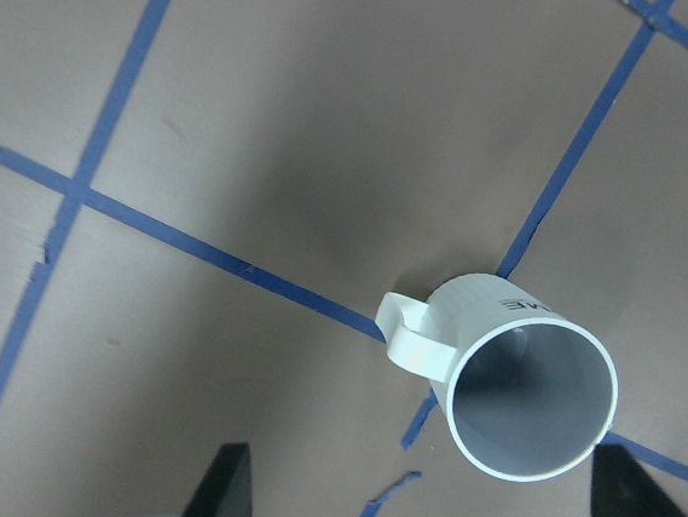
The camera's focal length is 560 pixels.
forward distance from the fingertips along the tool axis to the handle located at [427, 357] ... 10.4 centimetres.
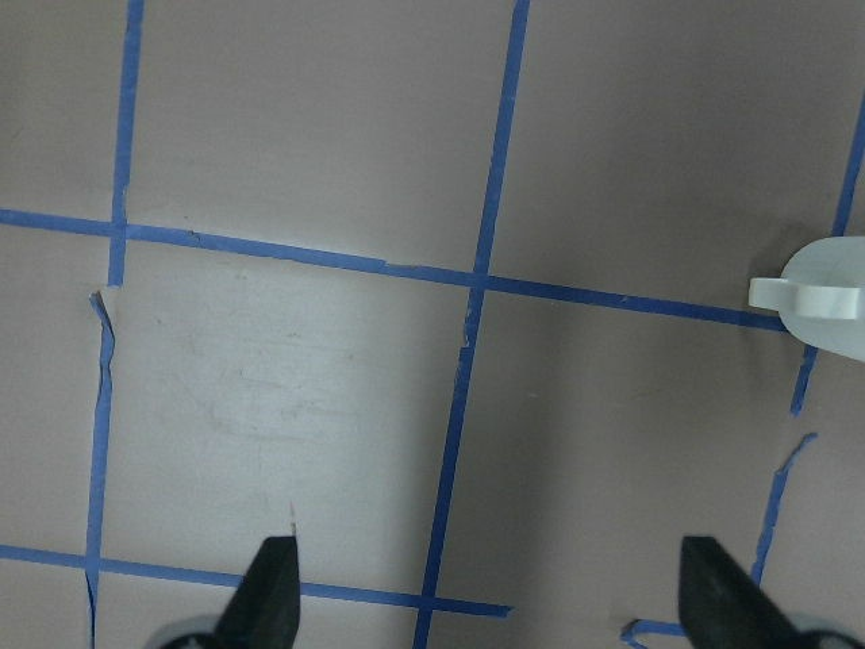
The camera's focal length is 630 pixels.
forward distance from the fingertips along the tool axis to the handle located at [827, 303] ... 20.2 centimetres.
